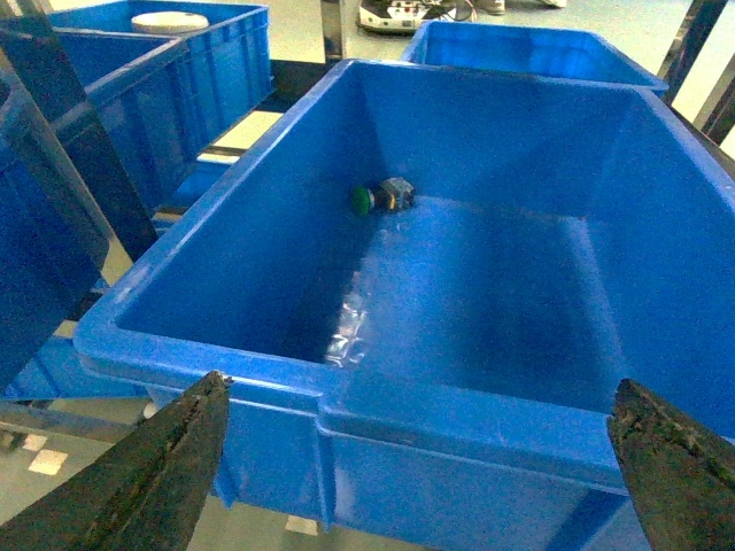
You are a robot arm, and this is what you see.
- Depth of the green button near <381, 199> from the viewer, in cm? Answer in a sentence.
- In this image, the depth of the green button near <381, 199> is roughly 61.1 cm.
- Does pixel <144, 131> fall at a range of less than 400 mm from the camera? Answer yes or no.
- No.
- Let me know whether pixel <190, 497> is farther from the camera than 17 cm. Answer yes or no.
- No.
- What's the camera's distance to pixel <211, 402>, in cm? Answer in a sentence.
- In this image, the depth of pixel <211, 402> is roughly 9.0 cm.
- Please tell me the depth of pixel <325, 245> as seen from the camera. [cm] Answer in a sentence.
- From the viewpoint of this photo, pixel <325, 245> is 52.8 cm away.
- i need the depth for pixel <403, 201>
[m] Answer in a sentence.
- Pixel <403, 201> sits 0.611 m from the camera.
